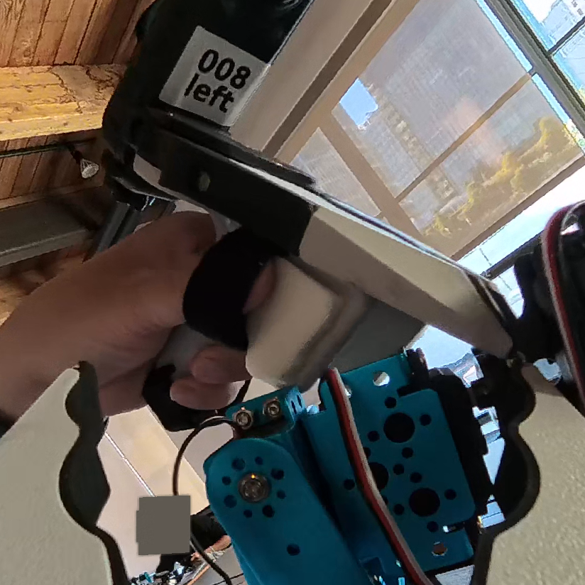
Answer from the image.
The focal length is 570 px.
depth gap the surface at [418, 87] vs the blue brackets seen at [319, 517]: 3575 mm
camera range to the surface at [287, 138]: 4186 mm
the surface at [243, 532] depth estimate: 135 mm
